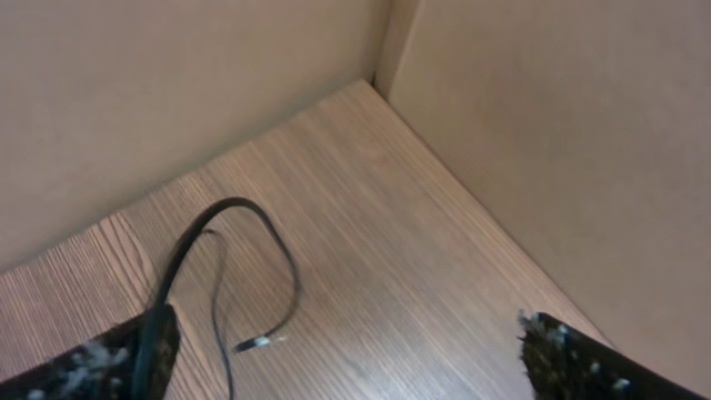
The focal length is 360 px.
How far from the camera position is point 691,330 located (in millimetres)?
340

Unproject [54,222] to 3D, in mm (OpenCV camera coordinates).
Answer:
(-340, 25, 402)

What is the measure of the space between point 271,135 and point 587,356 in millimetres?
481

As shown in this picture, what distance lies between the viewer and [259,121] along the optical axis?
1.644 feet

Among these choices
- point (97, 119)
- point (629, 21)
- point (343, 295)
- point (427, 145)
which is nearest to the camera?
point (629, 21)

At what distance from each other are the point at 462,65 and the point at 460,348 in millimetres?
320

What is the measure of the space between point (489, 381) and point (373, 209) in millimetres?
241

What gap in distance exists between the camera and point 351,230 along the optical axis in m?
0.46

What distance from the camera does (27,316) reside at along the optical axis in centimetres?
38.0

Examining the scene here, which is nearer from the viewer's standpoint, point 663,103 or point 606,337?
point 663,103

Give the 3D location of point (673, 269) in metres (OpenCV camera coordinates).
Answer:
(0.285, 0.062, 0.322)

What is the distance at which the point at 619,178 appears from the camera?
1.046 feet

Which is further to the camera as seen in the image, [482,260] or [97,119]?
[482,260]

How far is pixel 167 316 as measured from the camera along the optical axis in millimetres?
91

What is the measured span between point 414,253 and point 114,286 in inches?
13.78

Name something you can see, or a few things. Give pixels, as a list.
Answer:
- black cord (237, 201)

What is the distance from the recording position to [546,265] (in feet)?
1.49

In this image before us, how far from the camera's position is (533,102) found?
1.149ft
